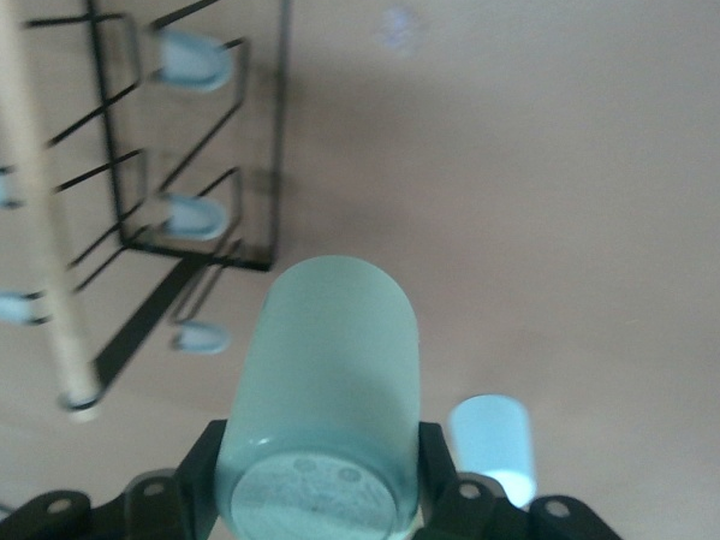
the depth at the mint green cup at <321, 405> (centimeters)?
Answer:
~12.5cm.
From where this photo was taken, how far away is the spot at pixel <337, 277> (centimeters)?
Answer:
~17.9cm.
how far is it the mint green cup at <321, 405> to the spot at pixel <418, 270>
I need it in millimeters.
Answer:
~271mm.
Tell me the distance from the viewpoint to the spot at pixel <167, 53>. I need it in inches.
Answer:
~6.8in.
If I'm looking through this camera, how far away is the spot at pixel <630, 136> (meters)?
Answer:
~0.321m.
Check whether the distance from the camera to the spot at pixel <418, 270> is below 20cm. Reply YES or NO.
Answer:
NO.
